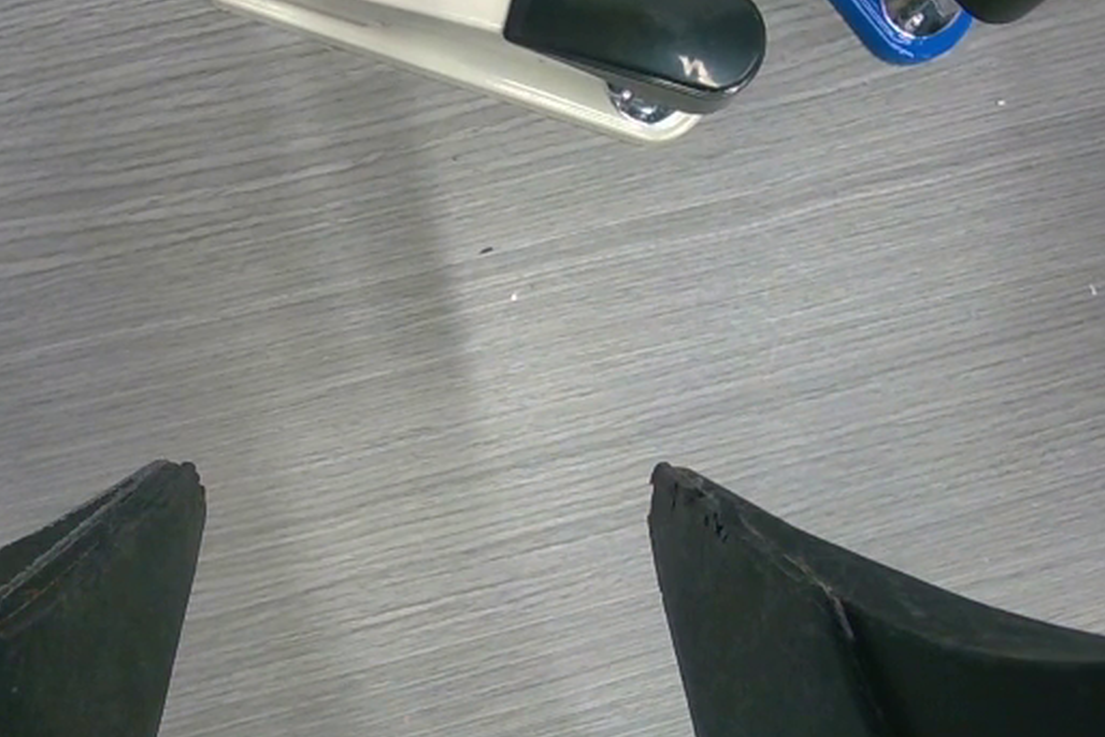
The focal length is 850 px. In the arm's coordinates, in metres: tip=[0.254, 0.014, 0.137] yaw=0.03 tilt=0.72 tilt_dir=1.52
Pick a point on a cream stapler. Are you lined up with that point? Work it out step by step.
Cream stapler: at (626, 48)
Spot straight below the gripper: (395, 371)
Gap right in the image ≈ 0.054 m
Gap up in the image ≈ 0.088 m
Image right, in the arm's axes = (cos(yaw), sin(yaw)) = (cos(0.03), sin(0.03)) = (1.000, 0.030)
Image up, in the arm's axes = (-sin(yaw), cos(yaw)) = (-0.030, 1.000)
Move = gap right × image right + gap up × image up = 0.054 × (1.000, 0.030) + 0.088 × (-0.030, 1.000) = (0.051, 0.090) m
New position = tip + move = (0.254, 0.014) + (0.051, 0.090) = (0.305, 0.104) m
Length of the move = √(0.051² + 0.090²) = 0.103 m
Lined up (within 0.02 m)? 0.103 ≥ 0.02, so no
